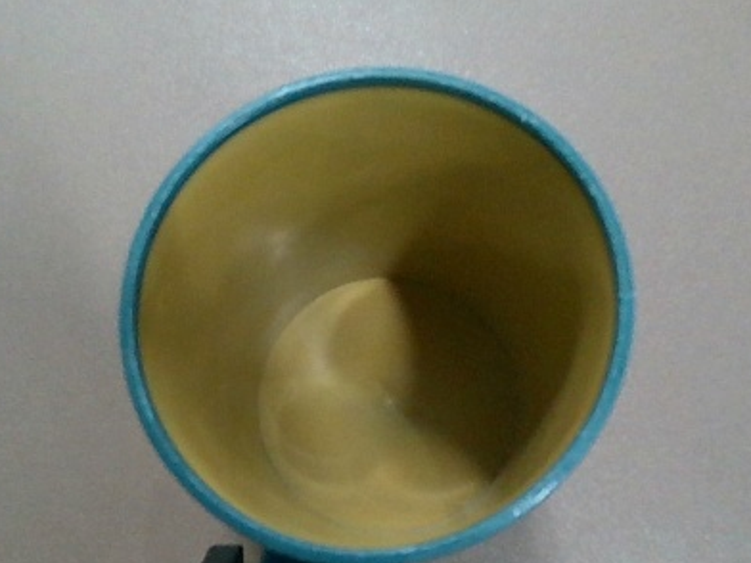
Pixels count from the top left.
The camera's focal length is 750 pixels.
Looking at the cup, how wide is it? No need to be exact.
It's about 80 mm across.
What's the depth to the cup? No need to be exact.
Looks like 213 mm.
